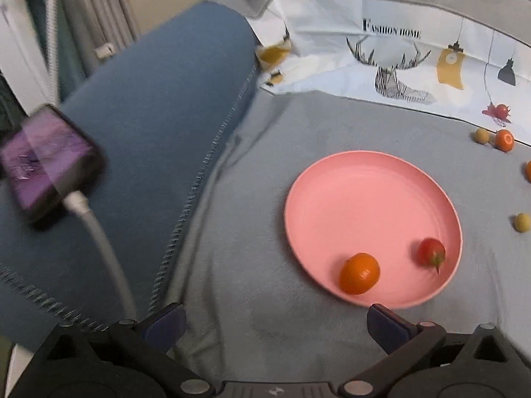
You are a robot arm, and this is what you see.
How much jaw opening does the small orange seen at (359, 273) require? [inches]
It measures about 1.7 in.
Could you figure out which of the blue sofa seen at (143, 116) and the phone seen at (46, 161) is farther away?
The blue sofa is more distant.
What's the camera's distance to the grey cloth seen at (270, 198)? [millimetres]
The camera is 323 mm from the grey cloth seen at (270, 198).
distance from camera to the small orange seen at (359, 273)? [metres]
It's about 0.243 m away.
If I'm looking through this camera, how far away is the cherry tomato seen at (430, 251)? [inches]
Looks like 10.1 in.
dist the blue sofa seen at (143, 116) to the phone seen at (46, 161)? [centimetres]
Just about 10.3 cm.
